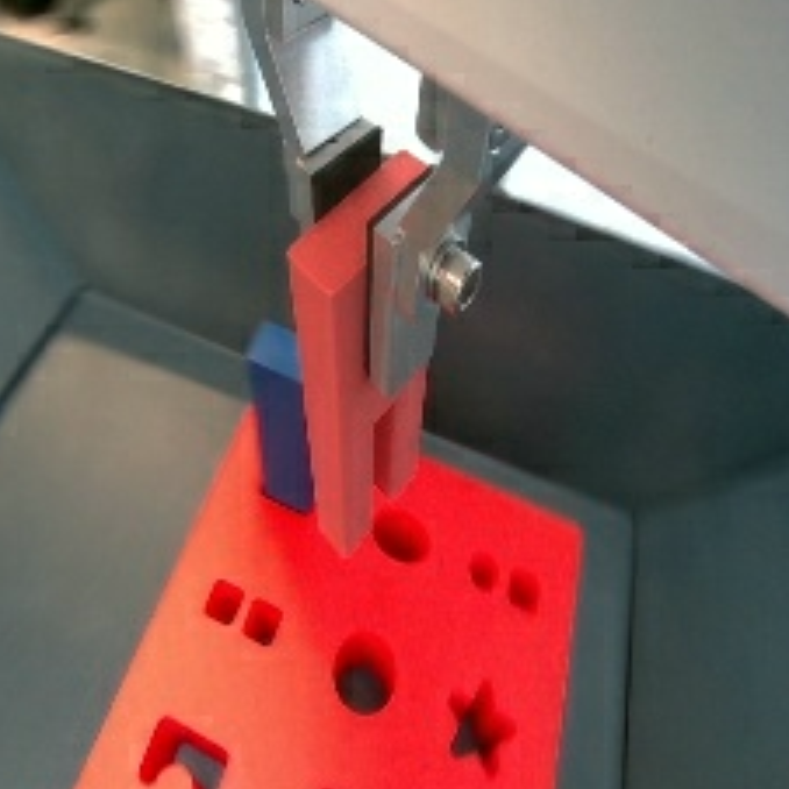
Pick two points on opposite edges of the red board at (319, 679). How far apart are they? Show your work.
True size ≈ 23.5 cm
Edges: (144, 637), (561, 739)
Apparent size = √((561 − 144)² + (739 − 637)²) = 429 px
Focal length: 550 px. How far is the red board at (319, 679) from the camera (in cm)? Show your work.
Depth = focal length × true size ÷ apparent size = 550 × 23.5 ÷ 429 = 30.1 cm
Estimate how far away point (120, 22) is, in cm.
41.8
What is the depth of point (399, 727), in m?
0.293
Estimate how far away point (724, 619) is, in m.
0.329
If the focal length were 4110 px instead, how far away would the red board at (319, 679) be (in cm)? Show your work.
Depth = focal length × true size ÷ apparent size = 4110 × 23.5 ÷ 429 = 225.1 cm
